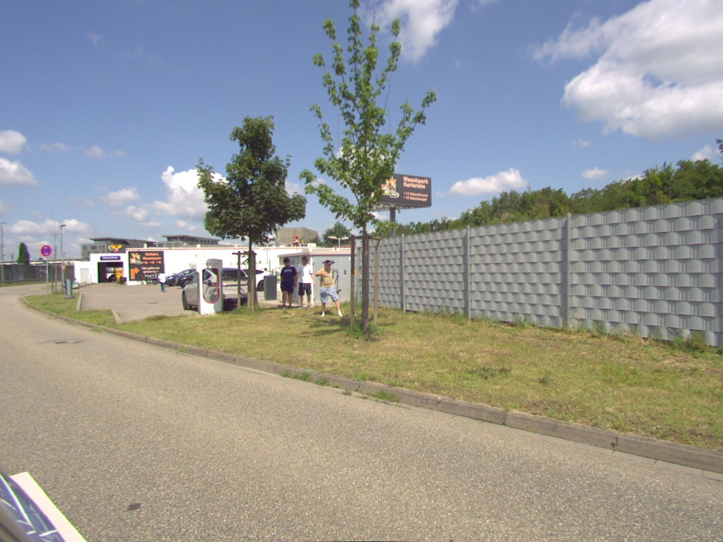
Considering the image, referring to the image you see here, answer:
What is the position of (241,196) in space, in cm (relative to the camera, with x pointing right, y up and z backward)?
(-335, 203, -1272)

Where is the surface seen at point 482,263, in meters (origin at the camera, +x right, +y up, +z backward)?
(2.67, 0.15, -9.91)

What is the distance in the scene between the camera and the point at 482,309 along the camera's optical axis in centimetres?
996

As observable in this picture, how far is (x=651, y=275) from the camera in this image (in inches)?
272

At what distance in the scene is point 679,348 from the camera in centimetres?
639

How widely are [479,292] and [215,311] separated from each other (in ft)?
27.3

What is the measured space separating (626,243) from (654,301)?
99 centimetres

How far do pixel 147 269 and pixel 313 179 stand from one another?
55.5 m

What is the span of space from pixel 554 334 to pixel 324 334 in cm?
461

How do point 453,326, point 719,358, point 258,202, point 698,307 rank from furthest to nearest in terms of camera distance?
point 258,202 → point 453,326 → point 698,307 → point 719,358

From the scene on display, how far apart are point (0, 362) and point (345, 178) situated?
7.20 metres

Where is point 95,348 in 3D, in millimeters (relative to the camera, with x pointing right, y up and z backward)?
(-5779, -1638, -9895)

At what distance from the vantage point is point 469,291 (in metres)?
10.2

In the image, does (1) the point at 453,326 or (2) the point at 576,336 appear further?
(1) the point at 453,326

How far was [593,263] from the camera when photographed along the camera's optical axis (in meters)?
7.71

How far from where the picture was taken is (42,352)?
9493 millimetres

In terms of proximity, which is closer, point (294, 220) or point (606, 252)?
point (606, 252)

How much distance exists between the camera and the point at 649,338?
7.00 m

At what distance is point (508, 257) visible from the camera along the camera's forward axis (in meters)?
9.33

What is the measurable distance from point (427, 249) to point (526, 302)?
10.6 ft

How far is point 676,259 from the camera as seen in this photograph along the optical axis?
6.56 meters

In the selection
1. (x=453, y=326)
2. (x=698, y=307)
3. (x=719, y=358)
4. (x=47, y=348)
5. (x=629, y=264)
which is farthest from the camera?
(x=47, y=348)

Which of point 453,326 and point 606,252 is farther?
point 453,326
